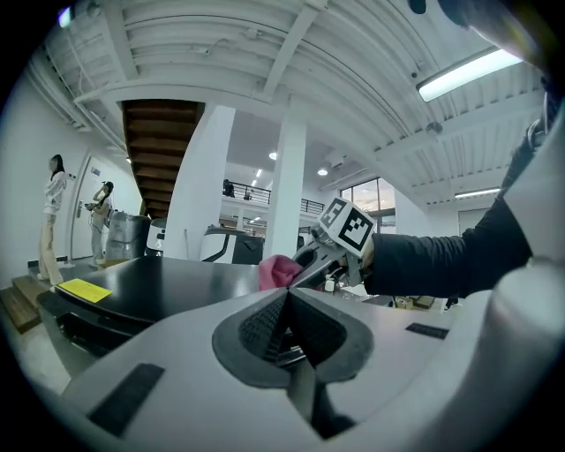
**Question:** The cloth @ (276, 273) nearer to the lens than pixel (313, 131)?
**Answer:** Yes

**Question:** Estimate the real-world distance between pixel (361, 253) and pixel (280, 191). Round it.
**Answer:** 1.0 m

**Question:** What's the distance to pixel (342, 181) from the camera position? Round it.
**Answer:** 6.6 m

